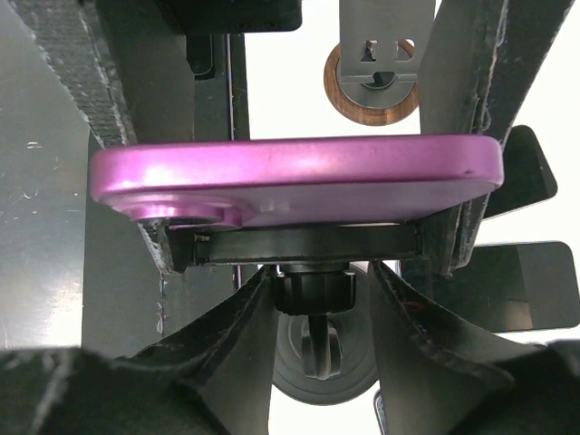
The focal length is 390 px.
What distance separates point (112, 337) from the camera in millimeters? Number only.
334
What distance separates point (573, 298) from the camera in millimeters? Number only.
296
What distance separates point (143, 129) from the camera in millimeters? Number only.
99
What distance separates point (278, 376) from the camera in millimeters? Number only.
312
What distance separates point (178, 107) from the camera in millimeters? Number only.
123
What distance separates point (491, 350) from the camera in millimeters? Number only.
65
